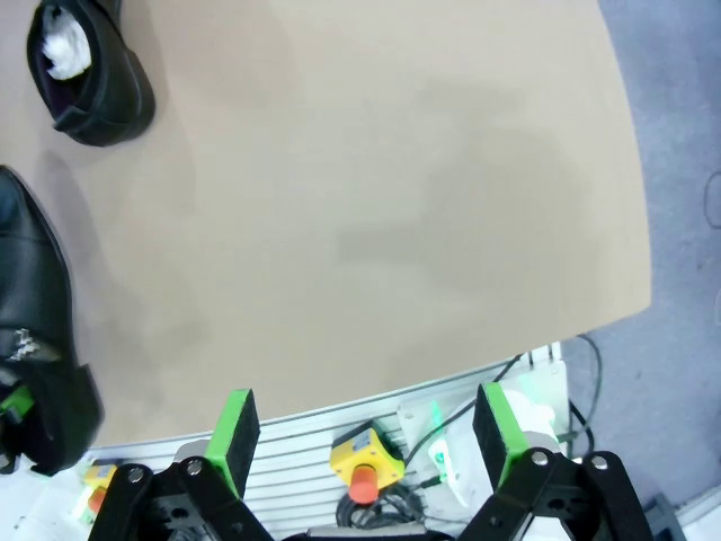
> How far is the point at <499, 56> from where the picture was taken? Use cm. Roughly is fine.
29
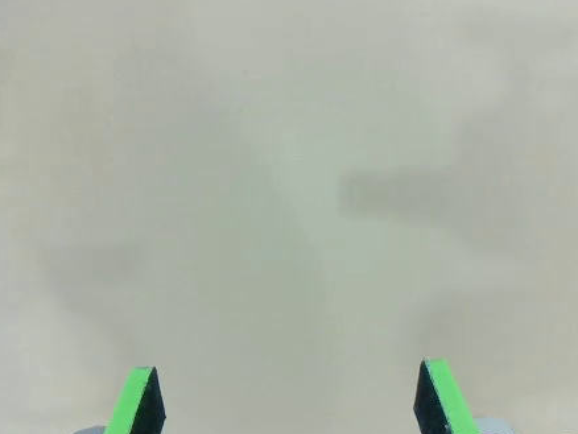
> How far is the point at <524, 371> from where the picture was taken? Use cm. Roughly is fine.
36
